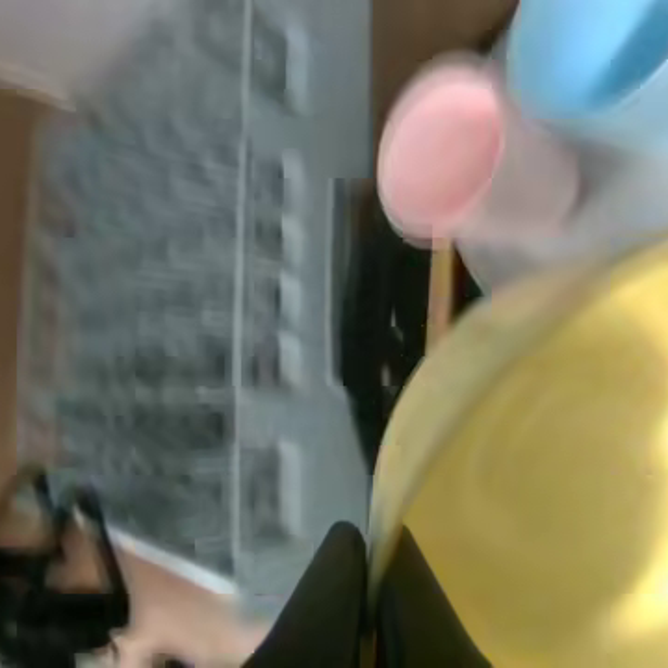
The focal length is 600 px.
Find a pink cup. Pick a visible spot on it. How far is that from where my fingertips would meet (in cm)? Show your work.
Where the fingertips would meet: at (366, 553), depth ≈ 9.5 cm
Pink cup: at (477, 173), depth ≈ 28.5 cm
Ahead = object depth − fingertip depth = 28.5 − 9.5 = 19.0 cm
Right of the fingertips ≈ 5.2 cm
Down from the fingertips ≈ -11.0 cm
Distance = √(ahead² + right² + down²) = √(19.0² + 5.2² + (-11.0)²) = 22.6 cm
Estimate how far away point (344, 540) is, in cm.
8.4
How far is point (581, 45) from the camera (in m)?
0.26
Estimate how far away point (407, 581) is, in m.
0.07
